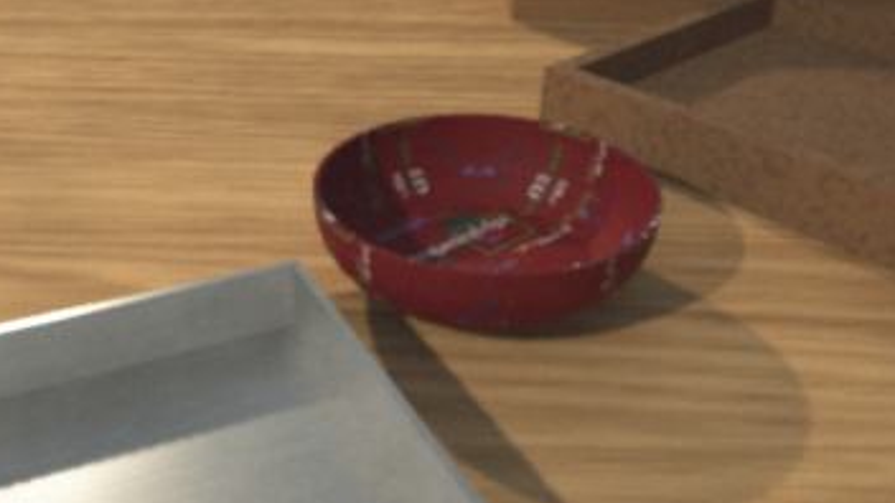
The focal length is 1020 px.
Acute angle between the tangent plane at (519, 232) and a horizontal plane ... 0°
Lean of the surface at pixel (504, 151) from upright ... 17°
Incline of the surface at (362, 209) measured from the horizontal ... 49°
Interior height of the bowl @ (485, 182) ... 24 millimeters
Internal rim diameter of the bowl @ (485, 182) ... 89 millimeters
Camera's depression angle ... 31°
